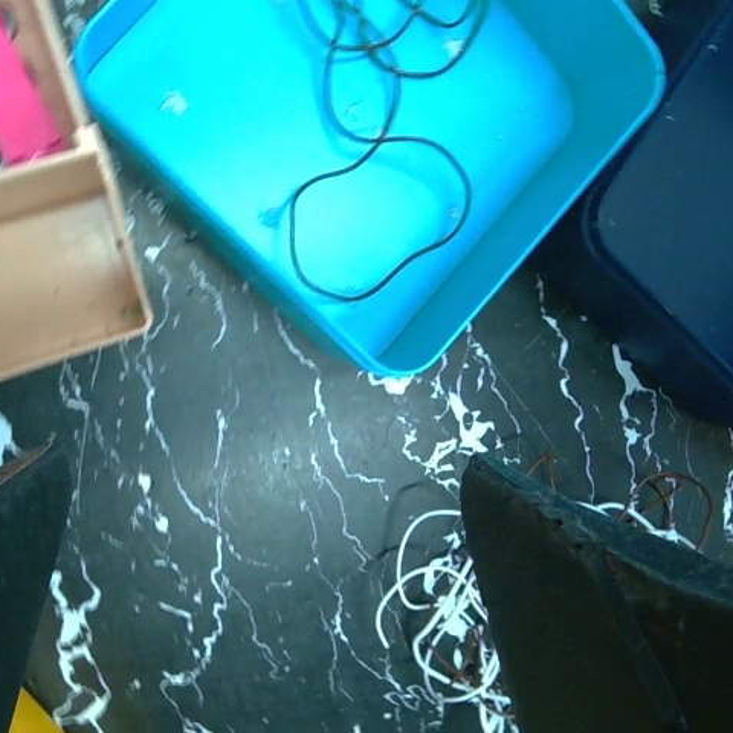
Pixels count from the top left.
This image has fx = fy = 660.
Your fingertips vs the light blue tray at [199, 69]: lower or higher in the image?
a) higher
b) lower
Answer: b
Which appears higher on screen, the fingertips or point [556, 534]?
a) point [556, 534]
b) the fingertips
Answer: b
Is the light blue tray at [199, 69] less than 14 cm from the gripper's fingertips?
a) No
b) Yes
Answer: a
